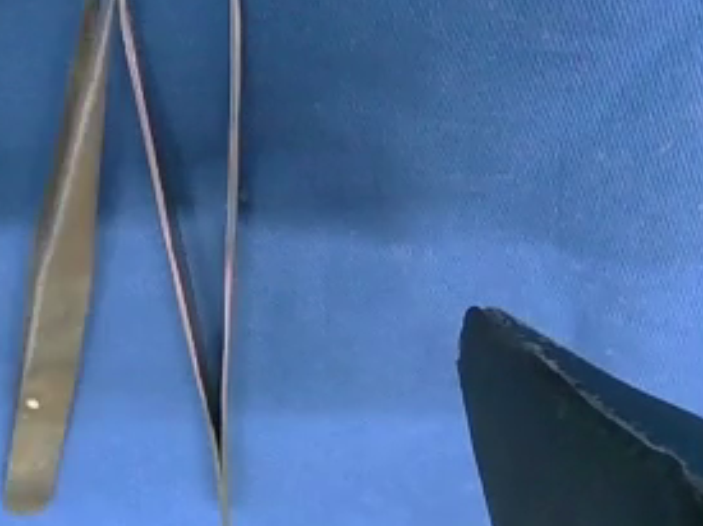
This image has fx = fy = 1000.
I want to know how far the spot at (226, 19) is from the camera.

about 14 cm

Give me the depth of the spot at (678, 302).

about 19 cm

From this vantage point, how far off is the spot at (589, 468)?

about 11 cm

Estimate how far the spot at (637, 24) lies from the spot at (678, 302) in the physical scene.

about 6 cm

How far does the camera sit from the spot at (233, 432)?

about 20 cm

